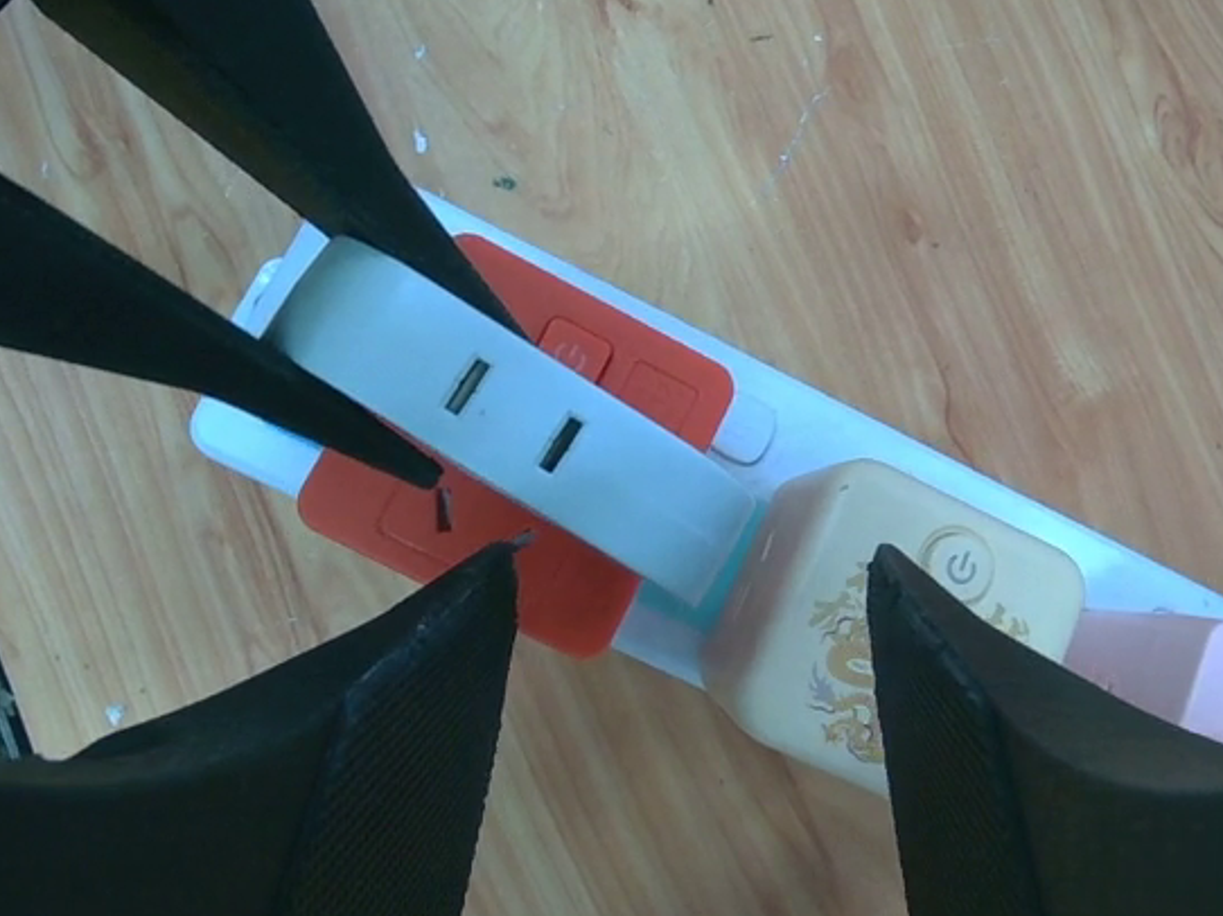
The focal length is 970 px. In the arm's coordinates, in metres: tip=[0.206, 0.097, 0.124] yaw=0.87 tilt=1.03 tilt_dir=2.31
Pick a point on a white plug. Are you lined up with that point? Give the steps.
White plug: pixel (468, 389)
Spot straight below the gripper: (690, 566)
Gap right in the picture ~ -0.032 m
Gap up in the picture ~ 0.019 m
Picture right, in the arm's axes = (cos(yaw), sin(yaw)) = (cos(0.87), sin(0.87)) = (0.645, 0.764)
Picture up, in the arm's axes = (-sin(yaw), cos(yaw)) = (-0.764, 0.645)
Move = gap right * picture right + gap up * picture up = -0.032 * (0.645, 0.764) + 0.019 * (-0.764, 0.645) = (-0.035, -0.012) m
Goal = tip + move = (0.206, 0.097) + (-0.035, -0.012) = (0.171, 0.085) m
Length of the move = sqrt((-0.035)**2 + (-0.012)**2) = 0.037 m
Lined up (within 0.02 m)? 0.037 >= 0.02, so no
